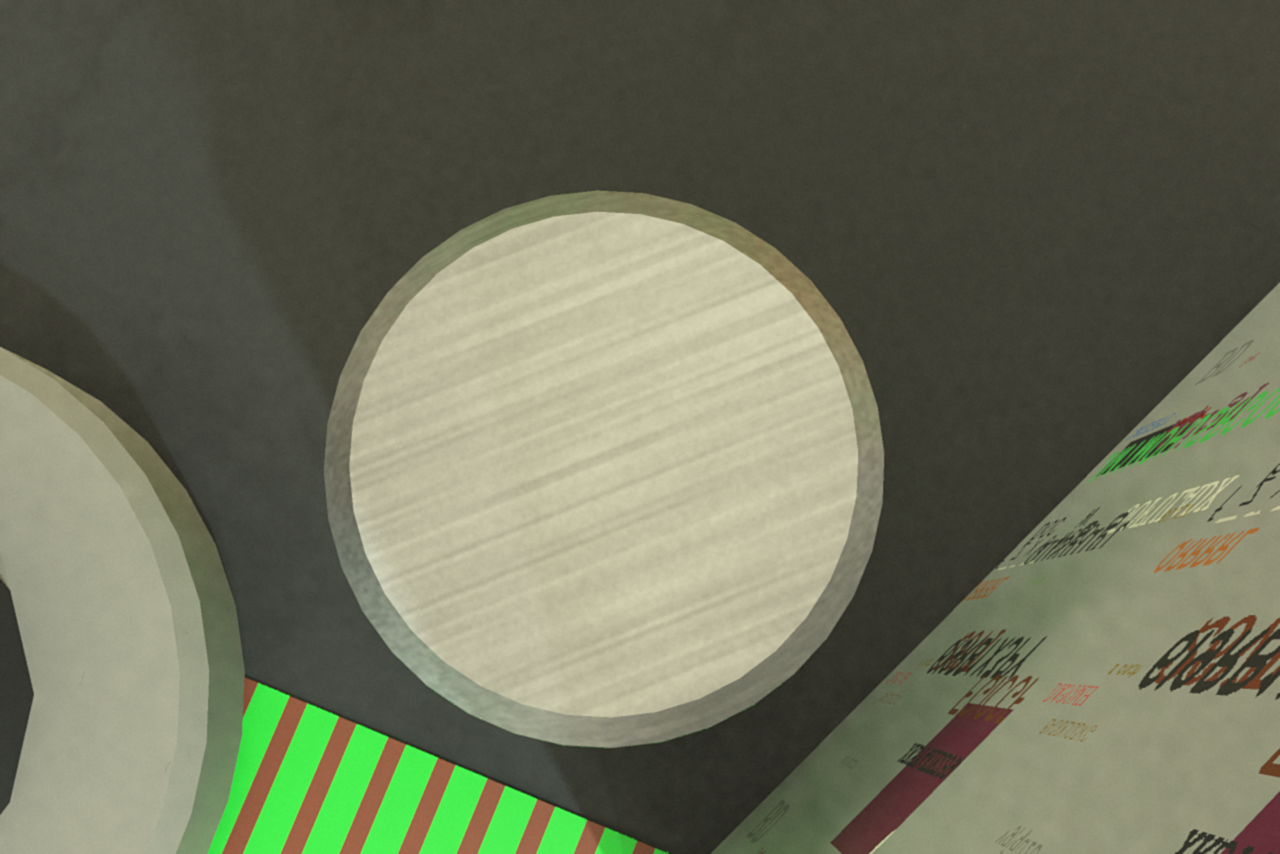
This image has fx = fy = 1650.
- Grasp planning: width of the can?
a) 14.5 cm
b) 10.3 cm
c) 5.2 cm
d) 7.3 cm
- d
